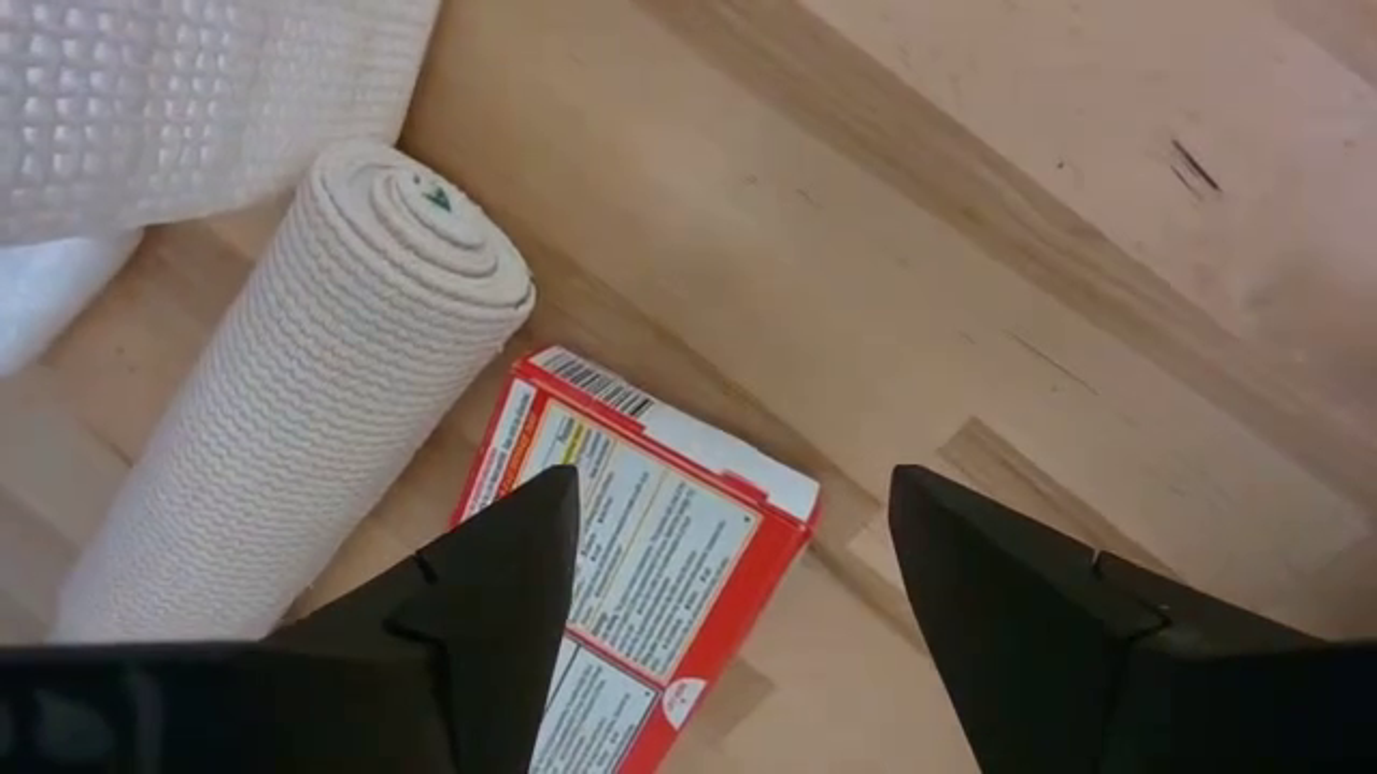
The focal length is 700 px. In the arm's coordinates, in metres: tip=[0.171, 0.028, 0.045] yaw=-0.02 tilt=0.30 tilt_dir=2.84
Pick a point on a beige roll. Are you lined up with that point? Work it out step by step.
Beige roll: pixel (302, 388)
Where the gripper would land: (804, 399)
Offset right in the image ≈ -0.097 m
Offset up in the image ≈ 0.007 m
Image right, in the arm's axes = (cos(yaw), sin(yaw)) = (cos(-0.02), sin(-0.02)) = (1.000, -0.020)
Image up, in the arm's axes = (-sin(yaw), cos(yaw)) = (0.020, 1.000)
Move = offset right * image right + offset up * image up = -0.097 * (1.000, -0.020) + 0.007 * (0.020, 1.000) = (-0.097, 0.009) m
Target = tip + move = (0.171, 0.028) + (-0.097, 0.009) = (0.074, 0.037) m
Length of the move = sqrt((-0.097)^2 + 0.009^2) = 0.097 m
Lined up (within 0.02 m)? 0.097 >= 0.02, so no
